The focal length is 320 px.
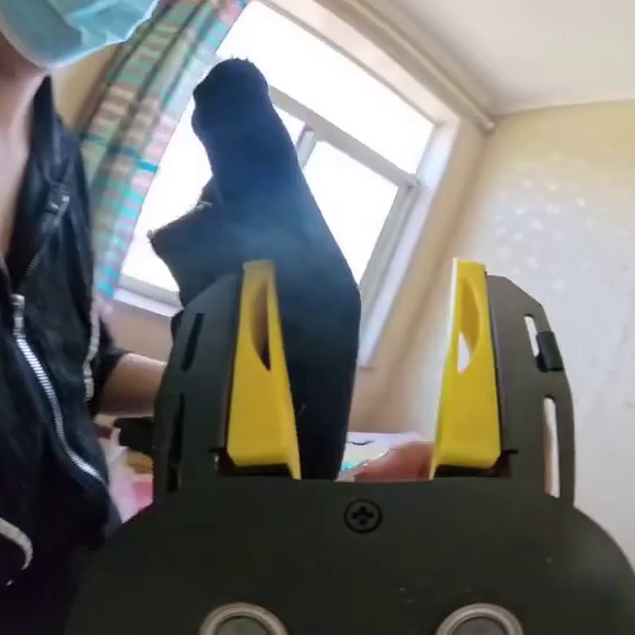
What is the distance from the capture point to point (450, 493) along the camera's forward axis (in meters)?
0.050

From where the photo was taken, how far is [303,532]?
0.049 metres

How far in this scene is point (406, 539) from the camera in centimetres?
4.6

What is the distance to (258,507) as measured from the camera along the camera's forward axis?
5.2cm

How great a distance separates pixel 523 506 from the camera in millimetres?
45

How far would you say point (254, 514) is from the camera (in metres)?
0.051

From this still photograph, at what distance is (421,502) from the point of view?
0.050 meters

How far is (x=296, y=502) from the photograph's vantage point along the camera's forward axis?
52 millimetres

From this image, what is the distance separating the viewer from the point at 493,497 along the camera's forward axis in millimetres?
47
